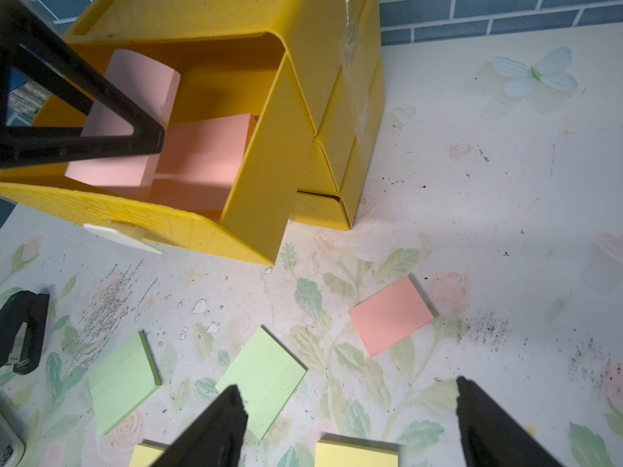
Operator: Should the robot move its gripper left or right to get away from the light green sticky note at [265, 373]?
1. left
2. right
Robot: 2
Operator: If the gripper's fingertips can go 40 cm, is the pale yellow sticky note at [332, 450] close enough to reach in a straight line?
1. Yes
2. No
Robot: 1
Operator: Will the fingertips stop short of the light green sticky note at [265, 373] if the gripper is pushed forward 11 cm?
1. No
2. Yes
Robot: 2
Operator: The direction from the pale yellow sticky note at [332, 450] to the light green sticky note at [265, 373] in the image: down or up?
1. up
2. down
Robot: 1
